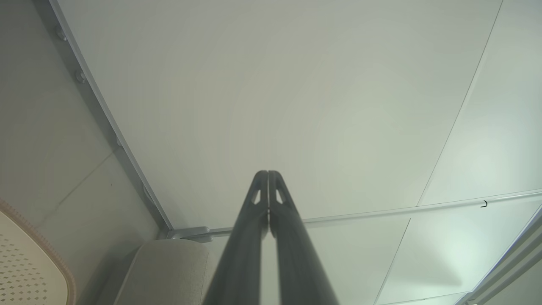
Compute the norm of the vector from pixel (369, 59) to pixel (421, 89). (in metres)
0.218 metres
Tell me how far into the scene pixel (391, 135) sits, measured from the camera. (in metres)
0.746 metres
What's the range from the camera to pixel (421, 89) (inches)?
25.7 inches
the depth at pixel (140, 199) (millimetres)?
889 millimetres
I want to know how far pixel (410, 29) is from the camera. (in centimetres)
55.6 centimetres
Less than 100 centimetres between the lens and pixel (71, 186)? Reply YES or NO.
YES
